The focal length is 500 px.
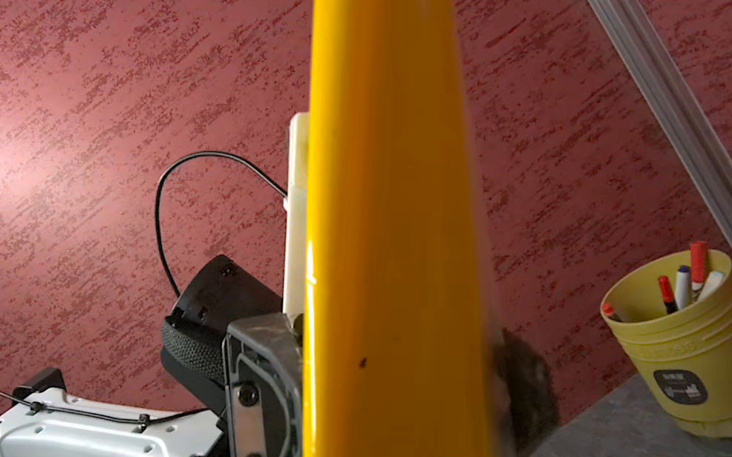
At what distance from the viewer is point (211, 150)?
2.002ft

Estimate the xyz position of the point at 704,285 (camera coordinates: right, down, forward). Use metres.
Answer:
(0.320, 0.053, 0.516)

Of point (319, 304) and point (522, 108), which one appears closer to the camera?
point (319, 304)

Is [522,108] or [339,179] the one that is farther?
[522,108]

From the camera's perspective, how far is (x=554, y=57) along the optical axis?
0.730 m

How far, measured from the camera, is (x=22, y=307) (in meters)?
0.646

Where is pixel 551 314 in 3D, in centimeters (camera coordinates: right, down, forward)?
(25.9, 11.6, 73.9)

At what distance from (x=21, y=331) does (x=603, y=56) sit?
2.882 feet

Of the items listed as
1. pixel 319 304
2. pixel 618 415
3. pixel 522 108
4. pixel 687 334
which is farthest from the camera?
pixel 522 108

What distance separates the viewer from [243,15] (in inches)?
26.60

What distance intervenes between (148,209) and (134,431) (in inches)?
16.12

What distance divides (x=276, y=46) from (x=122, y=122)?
23.0cm

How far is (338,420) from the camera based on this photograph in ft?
0.263

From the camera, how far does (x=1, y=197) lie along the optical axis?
639mm

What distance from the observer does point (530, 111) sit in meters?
0.728

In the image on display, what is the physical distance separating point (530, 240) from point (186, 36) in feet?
1.765

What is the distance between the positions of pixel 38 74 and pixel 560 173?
72.3cm

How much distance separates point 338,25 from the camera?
0.313 ft

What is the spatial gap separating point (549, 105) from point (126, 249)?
61.0cm

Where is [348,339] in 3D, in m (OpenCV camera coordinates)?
(-0.003, 0.018, 0.084)

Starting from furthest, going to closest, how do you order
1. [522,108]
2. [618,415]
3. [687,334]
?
[522,108], [618,415], [687,334]

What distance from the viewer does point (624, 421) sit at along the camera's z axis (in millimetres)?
621

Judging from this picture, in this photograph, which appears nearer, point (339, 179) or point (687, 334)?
point (339, 179)
